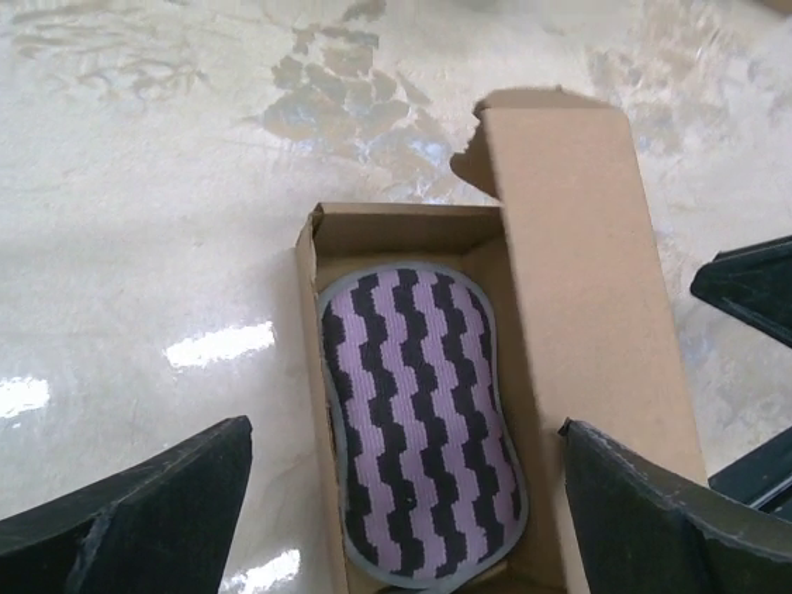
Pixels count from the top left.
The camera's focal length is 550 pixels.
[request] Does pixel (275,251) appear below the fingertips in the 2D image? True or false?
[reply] False.
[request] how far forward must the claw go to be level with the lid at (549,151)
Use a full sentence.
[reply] Along the tool axis, the lid at (549,151) sits beyond the tool tip by 75mm.
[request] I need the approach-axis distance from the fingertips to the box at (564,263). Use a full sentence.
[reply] Along the gripper's pointing direction, the box at (564,263) lies ahead of the fingertips by 45mm.
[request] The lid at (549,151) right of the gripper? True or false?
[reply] True
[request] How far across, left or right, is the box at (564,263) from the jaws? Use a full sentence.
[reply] The lateral shift required before the jaws line up with the box at (564,263) is 47mm right.
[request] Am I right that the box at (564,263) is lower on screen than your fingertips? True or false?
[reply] False.
